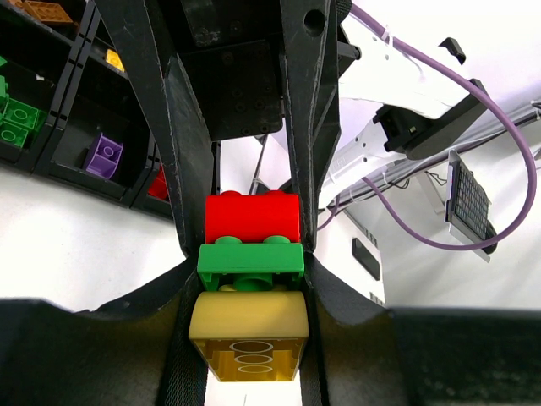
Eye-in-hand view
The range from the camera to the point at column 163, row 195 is 19.6 in.
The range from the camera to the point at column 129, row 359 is 2.2 in.
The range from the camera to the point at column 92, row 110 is 19.8 in.
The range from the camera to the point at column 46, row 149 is 14.6 in.
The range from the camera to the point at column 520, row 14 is 24.3 in.
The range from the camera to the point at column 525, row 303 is 52.5 in.
